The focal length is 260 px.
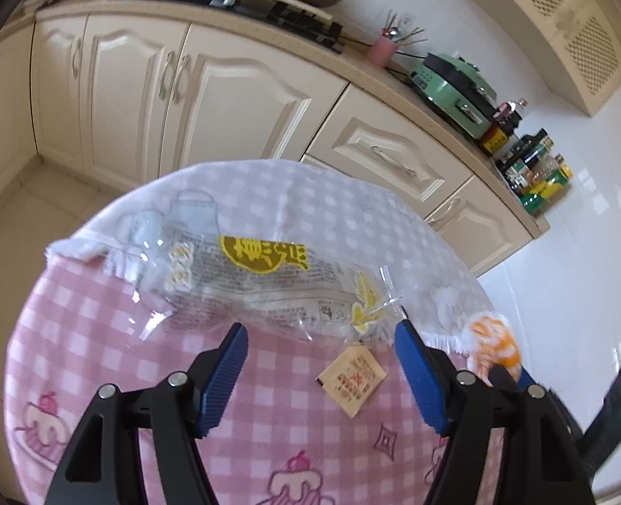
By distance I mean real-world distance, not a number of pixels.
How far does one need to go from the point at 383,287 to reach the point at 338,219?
0.080 meters

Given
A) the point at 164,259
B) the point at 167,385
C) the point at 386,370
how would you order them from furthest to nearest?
1. the point at 386,370
2. the point at 164,259
3. the point at 167,385

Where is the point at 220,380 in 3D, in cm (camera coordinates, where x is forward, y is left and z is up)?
(8.2, 3.2, -4.5)

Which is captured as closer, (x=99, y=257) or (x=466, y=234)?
(x=99, y=257)

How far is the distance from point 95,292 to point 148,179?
804mm

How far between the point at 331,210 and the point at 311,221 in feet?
0.111

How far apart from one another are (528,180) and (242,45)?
920 mm

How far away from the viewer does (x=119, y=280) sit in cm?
13.4

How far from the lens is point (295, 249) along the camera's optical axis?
0.167 metres

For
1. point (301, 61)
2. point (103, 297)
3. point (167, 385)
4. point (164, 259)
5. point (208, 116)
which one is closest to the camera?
point (167, 385)

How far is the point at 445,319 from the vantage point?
254mm

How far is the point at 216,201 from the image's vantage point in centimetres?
20.3

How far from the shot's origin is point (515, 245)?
730 mm

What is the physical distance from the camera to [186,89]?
0.509m

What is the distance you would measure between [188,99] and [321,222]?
560 millimetres

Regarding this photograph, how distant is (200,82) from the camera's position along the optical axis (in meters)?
0.494

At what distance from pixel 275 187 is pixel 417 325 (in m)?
0.189

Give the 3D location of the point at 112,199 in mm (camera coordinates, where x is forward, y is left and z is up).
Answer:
(835, 809, 218)

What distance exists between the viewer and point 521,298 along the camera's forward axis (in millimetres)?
672

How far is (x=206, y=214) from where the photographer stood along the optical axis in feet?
0.629

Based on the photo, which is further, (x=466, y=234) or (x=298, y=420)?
(x=466, y=234)

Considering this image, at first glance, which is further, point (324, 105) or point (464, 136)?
point (464, 136)

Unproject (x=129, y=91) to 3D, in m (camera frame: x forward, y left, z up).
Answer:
(0.500, 0.509, 0.449)
